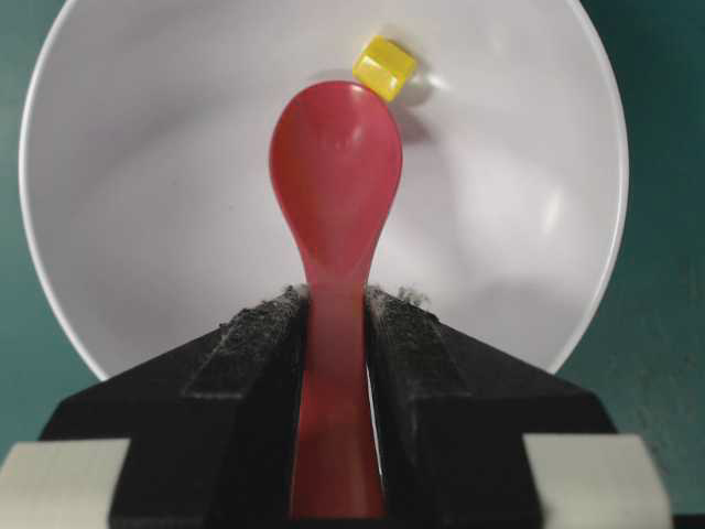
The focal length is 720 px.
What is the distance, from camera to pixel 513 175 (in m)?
0.22

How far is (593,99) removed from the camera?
0.18 meters

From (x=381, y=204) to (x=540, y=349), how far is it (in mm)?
59

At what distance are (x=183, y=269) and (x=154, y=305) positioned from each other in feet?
0.06

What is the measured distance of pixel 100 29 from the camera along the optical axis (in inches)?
7.75

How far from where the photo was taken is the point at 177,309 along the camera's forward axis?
0.739ft

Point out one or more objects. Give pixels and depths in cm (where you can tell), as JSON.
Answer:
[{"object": "bowl", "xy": [131, 187], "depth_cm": 22.1}, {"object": "spoon", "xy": [336, 165]}]

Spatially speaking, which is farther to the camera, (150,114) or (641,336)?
(641,336)

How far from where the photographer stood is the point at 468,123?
0.23 m

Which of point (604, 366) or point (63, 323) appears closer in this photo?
point (63, 323)

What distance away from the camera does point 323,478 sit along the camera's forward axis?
0.465ft

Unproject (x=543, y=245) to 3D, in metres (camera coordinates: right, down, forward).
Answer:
(0.056, -0.008, 0.206)

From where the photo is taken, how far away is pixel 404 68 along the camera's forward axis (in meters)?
0.22

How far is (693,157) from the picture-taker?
0.24 metres

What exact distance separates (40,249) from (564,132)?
0.14 metres

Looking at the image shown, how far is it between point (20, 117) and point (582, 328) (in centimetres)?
20.8

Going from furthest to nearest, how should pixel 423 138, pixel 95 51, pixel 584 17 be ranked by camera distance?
pixel 423 138
pixel 95 51
pixel 584 17

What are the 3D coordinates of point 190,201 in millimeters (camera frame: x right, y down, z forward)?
(-52, -24, 236)
